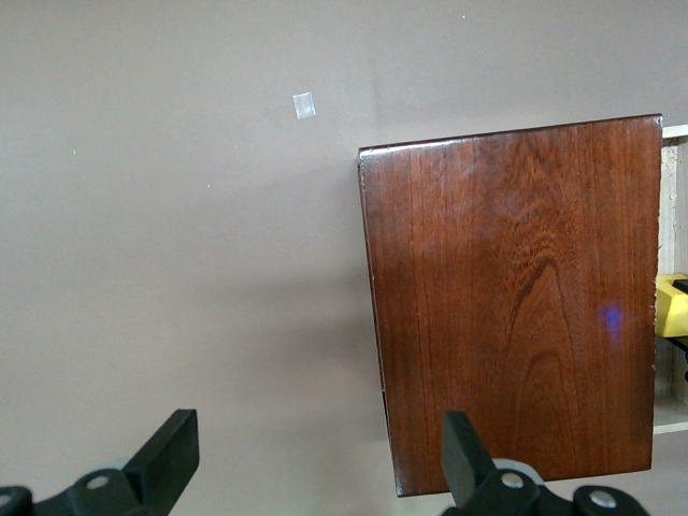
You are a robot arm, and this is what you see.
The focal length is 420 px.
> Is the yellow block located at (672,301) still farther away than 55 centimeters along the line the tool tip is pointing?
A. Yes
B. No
B. No
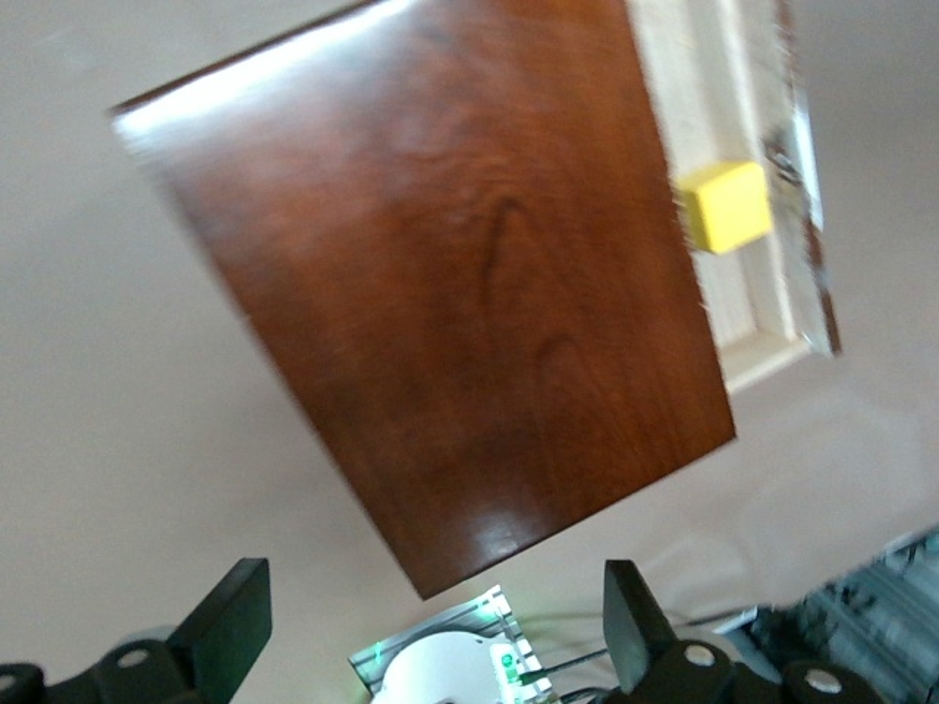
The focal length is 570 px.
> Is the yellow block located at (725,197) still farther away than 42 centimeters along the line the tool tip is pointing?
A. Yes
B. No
B. No
